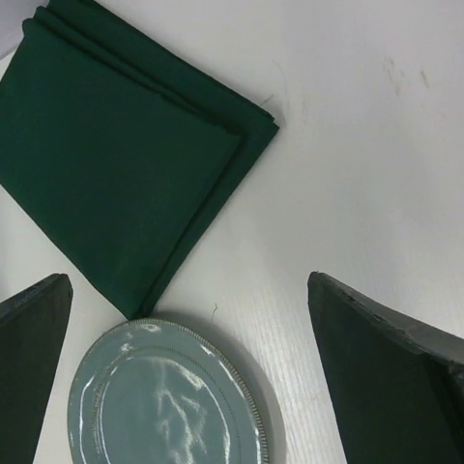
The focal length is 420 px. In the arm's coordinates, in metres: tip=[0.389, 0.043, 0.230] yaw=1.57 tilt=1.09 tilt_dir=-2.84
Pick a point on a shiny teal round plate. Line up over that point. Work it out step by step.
Shiny teal round plate: pixel (160, 401)
Where the gripper would land: (322, 282)
Gap right in the image ≈ -0.156 m
Gap up in the image ≈ -0.113 m
Image right, in the arm's axes = (cos(yaw), sin(yaw)) = (cos(1.57), sin(1.57)) = (0.001, 1.000)
Image up, in the arm's axes = (-sin(yaw), cos(yaw)) = (-1.000, 0.001)
Move = gap right × image right + gap up × image up = -0.156 × (0.001, 1.000) + (-0.113) × (-1.000, 0.001) = (0.113, -0.156) m
Goal = tip + move = (0.389, 0.043) + (0.113, -0.156) = (0.502, -0.113) m
Length of the move = √(0.113² + (-0.156)²) = 0.193 m
Lined up before the move (within 0.02 m)? 0.193 ≥ 0.02, so no
